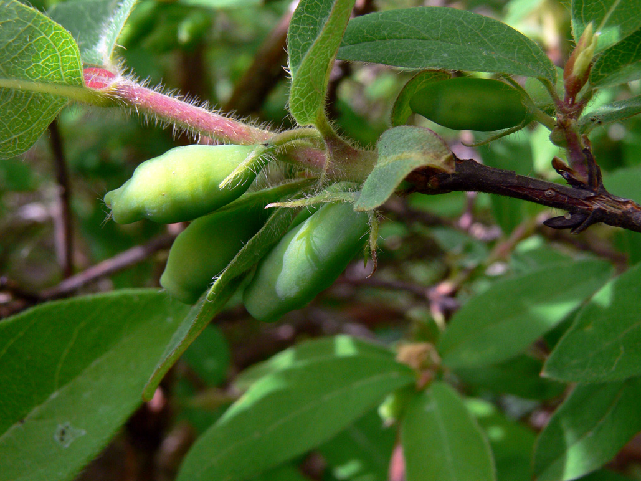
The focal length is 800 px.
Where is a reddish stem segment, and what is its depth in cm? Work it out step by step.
Position in the image: (174, 109)
Edges: (83, 75), (263, 141)
Size in pixels = sqrt((263 - 83)**2 + (141 - 75)**2) = 192 px
Physical size ~ 2.1 cm
Depth = focal length * physical size / size in pixels = 800 * 2.1 / 192 = 8.8 cm
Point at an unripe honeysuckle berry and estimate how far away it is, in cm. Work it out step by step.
Position in the image: (182, 184)
Edges: (109, 207), (255, 167)
Size in pixels = sqrt((255 - 109)**2 + (207 - 167)**2) = 151 px
Physical size ~ 1.6 cm
Depth = focal length * physical size / size in pixels = 800 * 1.6 / 151 = 8.5 cm
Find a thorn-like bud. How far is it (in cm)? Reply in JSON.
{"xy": [580, 62], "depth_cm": 9.2}
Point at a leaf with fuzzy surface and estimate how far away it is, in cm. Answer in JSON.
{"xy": [106, 7], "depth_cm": 11.6}
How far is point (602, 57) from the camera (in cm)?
9.3
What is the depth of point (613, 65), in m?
0.09
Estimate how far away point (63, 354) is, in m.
0.11
